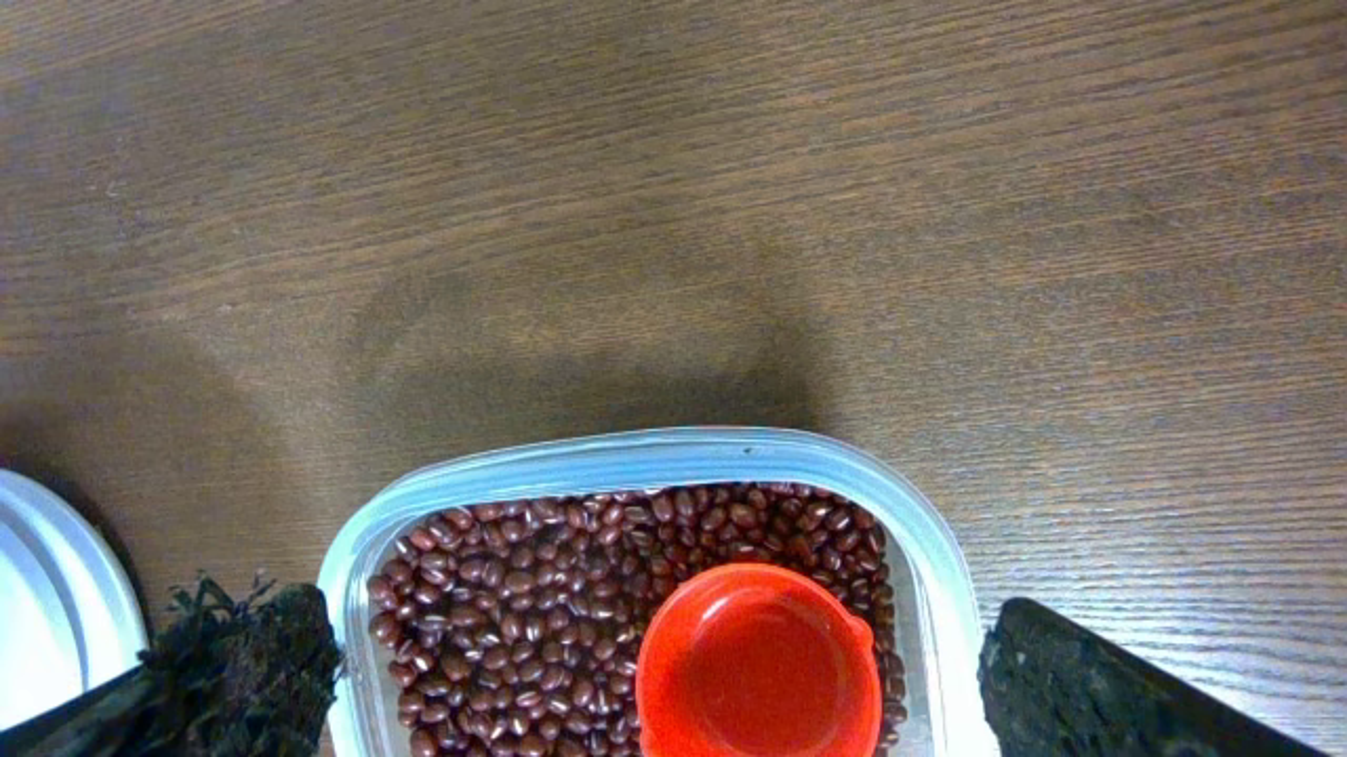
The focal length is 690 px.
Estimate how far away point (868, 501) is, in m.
0.147
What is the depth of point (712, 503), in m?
0.193
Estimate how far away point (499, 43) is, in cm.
23.1
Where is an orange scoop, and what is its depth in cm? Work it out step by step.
Pixel: (754, 665)
Edges: (638, 660), (874, 660)
Span in pixels = 874 - 638 = 236 px
Real span: about 5.7 cm
Depth = focal length * real span / span in pixels = 690 * 5.7 / 236 = 16.7 cm
